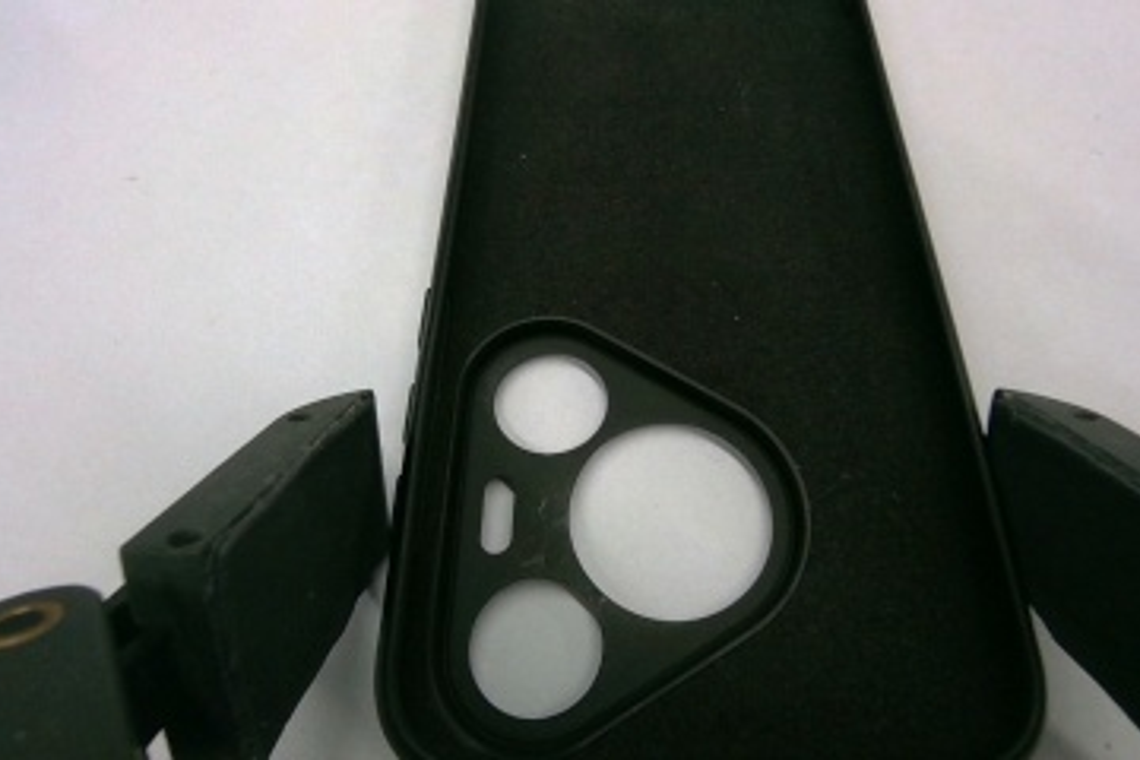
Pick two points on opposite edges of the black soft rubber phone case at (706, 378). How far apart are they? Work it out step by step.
Real size ~ 8.4 cm
Edge pixels: (419, 378), (961, 378)
Size in the image = 961 - 419 = 542 px
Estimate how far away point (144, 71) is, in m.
0.14
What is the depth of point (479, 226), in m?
0.12
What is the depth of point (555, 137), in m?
0.13
